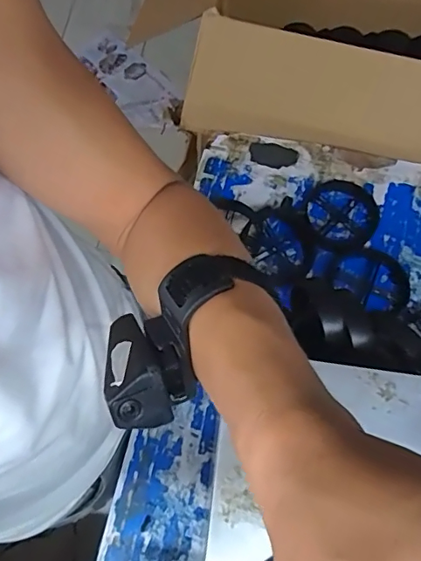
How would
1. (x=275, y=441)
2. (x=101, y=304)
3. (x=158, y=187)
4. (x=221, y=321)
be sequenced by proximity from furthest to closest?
1. (x=101, y=304)
2. (x=158, y=187)
3. (x=221, y=321)
4. (x=275, y=441)

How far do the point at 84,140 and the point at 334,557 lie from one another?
221mm

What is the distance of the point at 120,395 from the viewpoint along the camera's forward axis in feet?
0.733

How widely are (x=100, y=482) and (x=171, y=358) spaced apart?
1.239 feet

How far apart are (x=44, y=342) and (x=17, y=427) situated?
5.5cm

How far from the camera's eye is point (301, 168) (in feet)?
2.368

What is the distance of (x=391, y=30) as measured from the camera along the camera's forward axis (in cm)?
109.5

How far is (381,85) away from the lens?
0.754 m

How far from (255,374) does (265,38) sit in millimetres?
723

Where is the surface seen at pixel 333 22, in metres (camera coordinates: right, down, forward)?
(0.280, -0.592, 1.119)

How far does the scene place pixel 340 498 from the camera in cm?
12.9

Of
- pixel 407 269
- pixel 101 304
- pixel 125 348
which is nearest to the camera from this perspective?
pixel 125 348

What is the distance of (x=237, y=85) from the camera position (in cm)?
81.3

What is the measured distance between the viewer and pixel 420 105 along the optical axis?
0.752 m

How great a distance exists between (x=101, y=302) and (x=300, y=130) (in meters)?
0.536

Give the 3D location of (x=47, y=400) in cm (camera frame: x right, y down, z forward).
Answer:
(-10.7, 7.8, 31.9)

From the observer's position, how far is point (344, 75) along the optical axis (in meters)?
0.763

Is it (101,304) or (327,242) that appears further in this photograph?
(327,242)

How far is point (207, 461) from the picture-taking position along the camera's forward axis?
1.909ft

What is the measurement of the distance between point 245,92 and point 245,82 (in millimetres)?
17

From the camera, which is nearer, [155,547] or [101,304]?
[101,304]

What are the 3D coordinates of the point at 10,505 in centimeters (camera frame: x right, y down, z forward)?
(-15.3, 17.2, 37.5)

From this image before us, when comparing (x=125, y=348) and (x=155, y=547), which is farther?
(x=155, y=547)
